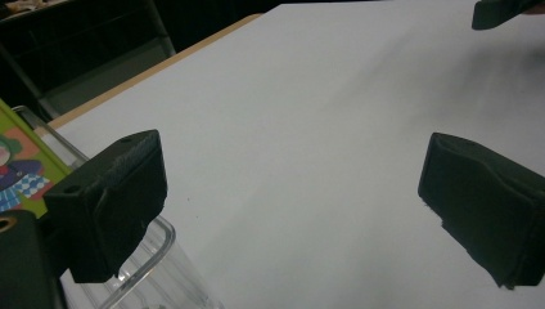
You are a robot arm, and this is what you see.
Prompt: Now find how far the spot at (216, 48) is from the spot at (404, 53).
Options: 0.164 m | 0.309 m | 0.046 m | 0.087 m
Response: 0.309 m

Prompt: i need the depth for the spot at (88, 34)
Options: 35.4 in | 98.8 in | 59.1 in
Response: 59.1 in

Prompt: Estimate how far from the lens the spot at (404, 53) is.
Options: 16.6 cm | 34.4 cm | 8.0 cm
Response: 34.4 cm

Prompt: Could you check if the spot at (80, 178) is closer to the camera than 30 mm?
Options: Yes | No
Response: No

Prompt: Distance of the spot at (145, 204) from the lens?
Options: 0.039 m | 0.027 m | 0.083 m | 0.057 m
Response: 0.083 m

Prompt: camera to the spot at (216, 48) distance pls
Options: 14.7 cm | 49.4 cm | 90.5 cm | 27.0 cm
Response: 49.4 cm

